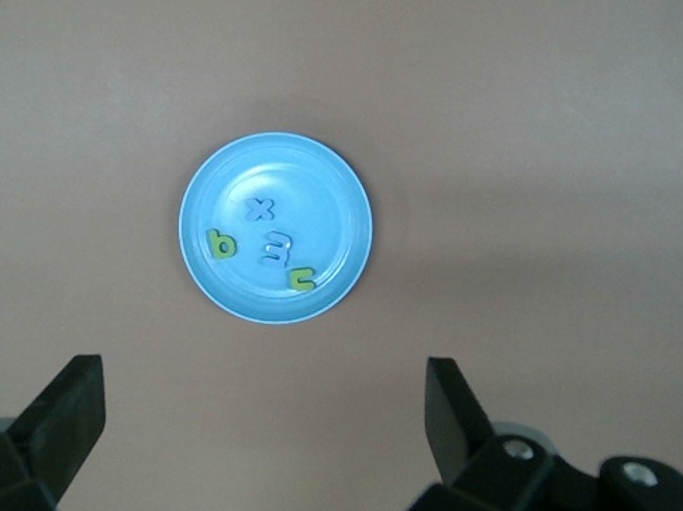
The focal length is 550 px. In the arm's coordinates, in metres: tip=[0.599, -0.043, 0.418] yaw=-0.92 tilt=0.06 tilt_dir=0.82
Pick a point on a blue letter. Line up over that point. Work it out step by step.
Blue letter: pixel (276, 251)
Spot straight below the gripper: (294, 230)
Error right in the picture ≈ -0.019 m
Error up in the picture ≈ -0.022 m
Picture right, in the arm's axes = (cos(yaw), sin(yaw)) = (cos(-0.92), sin(-0.92)) = (0.606, -0.796)
Picture up, in the arm's axes = (-sin(yaw), cos(yaw)) = (0.796, 0.606)
Move = error right * picture right + error up * picture up = -0.019 * (0.606, -0.796) + (-0.022) * (0.796, 0.606) = (-0.029, 0.002) m
Target = tip + move = (0.599, -0.043) + (-0.029, 0.002) = (0.570, -0.041) m
Distance to move = sqrt((-0.029)^2 + 0.002^2) = 0.029 m
Already lined up (within 0.02 m)? 0.029 >= 0.02, so no
